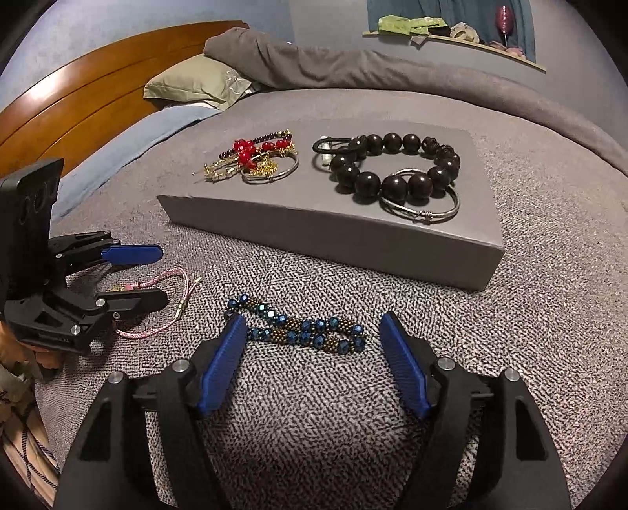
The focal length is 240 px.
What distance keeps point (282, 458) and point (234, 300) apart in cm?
9.1

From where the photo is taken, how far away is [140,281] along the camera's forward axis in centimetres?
16.1

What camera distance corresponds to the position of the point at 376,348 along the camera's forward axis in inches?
4.13

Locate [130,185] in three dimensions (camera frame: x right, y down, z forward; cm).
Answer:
(-33.3, -13.3, 34.0)

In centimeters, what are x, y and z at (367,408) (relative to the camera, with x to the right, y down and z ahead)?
(2.3, 6.2, 8.4)

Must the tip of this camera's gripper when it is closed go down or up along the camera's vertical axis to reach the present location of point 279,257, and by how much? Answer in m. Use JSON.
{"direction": "up", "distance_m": 0.037}

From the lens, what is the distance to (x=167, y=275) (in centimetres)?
16.1

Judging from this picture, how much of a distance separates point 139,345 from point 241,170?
0.151m

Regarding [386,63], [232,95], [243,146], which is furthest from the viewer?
[232,95]

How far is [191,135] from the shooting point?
0.501 meters

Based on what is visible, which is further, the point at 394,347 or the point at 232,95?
the point at 232,95

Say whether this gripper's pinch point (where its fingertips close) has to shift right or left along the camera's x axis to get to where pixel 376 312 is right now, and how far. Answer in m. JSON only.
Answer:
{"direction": "right", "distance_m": 0.032}

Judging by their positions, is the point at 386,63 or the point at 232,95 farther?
the point at 232,95

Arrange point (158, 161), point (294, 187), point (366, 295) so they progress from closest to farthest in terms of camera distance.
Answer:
point (366, 295) → point (294, 187) → point (158, 161)

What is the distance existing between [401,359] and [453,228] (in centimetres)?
6.8

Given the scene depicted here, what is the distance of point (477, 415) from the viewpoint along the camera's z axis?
0.067 meters

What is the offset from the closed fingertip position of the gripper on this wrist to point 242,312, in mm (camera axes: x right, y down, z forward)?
(-41, -6, 3)

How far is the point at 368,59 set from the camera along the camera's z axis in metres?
0.582

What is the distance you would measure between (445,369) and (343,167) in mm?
116

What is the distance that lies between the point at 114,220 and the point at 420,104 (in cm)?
63.0

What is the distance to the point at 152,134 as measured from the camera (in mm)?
537

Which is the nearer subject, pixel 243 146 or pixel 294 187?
pixel 294 187

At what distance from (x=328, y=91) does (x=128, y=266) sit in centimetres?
70.7

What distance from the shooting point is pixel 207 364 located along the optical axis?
75 millimetres

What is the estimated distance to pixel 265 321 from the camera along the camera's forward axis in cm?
12.6

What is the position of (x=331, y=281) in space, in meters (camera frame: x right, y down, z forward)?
(0.011, 0.014, 0.139)

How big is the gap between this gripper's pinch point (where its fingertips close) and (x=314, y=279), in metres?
0.027
